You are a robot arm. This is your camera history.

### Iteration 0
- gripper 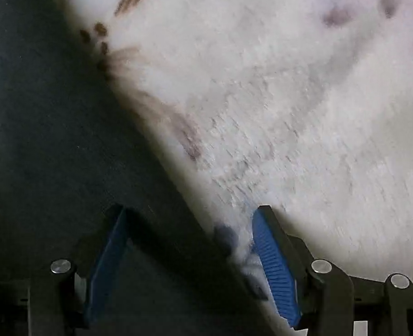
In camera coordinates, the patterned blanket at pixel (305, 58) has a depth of 0.110 m.

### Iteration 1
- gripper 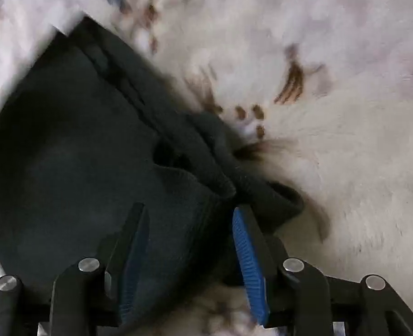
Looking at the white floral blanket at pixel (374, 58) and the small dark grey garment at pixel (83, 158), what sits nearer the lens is the white floral blanket.
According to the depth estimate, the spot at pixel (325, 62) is 0.148 m from the camera.
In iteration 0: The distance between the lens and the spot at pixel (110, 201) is 0.136 m.
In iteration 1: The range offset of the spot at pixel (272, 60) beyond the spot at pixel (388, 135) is 0.030 m.
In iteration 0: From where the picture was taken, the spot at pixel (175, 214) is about 0.137 m away.
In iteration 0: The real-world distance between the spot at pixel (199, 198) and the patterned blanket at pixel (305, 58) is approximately 0.081 m.
